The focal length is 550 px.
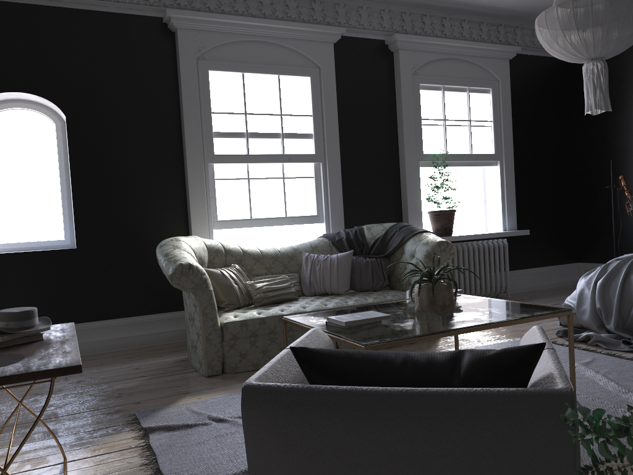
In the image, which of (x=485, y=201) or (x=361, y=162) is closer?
(x=361, y=162)

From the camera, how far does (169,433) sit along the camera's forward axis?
320cm

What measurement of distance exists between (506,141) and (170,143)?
4627 millimetres

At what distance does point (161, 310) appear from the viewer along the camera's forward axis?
5.85 metres

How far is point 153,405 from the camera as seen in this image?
12.3ft

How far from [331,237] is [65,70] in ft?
10.4

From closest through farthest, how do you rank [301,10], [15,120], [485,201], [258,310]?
[258,310] < [15,120] < [301,10] < [485,201]

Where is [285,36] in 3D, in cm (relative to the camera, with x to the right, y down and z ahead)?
(-35, -240, 623)

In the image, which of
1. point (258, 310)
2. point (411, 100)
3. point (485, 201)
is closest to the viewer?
point (258, 310)

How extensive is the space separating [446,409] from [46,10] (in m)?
5.77

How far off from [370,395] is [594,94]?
12.0 feet

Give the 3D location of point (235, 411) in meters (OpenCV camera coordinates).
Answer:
(-0.52, 1.04, 3.50)

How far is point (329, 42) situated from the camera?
6.50 meters

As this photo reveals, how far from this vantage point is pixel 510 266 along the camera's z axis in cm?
794

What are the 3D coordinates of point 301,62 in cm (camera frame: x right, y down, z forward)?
(-18, -218, 640)

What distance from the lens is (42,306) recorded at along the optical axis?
5.37 meters

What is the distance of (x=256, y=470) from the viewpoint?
4.16 ft

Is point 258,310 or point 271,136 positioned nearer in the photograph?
point 258,310

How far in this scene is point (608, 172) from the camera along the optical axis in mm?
7974

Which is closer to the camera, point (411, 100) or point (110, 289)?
point (110, 289)

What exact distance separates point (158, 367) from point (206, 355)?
2.34 feet

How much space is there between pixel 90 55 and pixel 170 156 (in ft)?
4.07

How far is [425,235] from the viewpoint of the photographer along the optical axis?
18.3ft
